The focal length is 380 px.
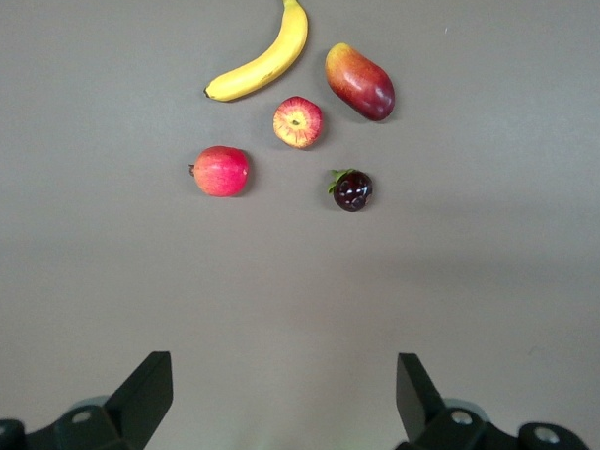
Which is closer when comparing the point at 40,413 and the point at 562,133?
the point at 562,133

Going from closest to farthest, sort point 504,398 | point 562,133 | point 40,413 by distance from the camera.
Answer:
point 562,133
point 504,398
point 40,413

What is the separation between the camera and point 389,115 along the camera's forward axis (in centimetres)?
57.9

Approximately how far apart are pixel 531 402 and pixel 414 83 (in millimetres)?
569

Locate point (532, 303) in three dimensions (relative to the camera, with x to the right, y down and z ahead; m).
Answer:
(0.379, 0.128, 0.610)

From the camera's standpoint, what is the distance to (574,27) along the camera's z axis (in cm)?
53.7

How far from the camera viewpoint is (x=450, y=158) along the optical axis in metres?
0.582

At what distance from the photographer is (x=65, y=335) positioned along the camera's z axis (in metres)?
0.687

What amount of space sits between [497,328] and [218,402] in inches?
19.77

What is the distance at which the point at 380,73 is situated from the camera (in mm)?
523

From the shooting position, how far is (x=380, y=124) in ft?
1.910

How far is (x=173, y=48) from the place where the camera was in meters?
0.587

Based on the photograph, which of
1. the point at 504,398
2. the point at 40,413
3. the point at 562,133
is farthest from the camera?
the point at 40,413

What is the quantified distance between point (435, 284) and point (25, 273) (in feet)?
2.311

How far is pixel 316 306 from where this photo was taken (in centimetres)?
64.1

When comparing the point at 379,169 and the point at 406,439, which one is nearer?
the point at 379,169

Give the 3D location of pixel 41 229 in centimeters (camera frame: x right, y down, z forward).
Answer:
(-44.0, 0.8, 65.5)

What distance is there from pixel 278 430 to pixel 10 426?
67.1 centimetres

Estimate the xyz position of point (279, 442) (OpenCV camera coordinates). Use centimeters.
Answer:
(-3.7, 39.8, 69.3)

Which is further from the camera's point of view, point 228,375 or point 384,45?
point 228,375

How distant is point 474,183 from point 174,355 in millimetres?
583

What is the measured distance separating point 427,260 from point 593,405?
38.5cm

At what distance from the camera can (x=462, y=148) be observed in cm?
57.8
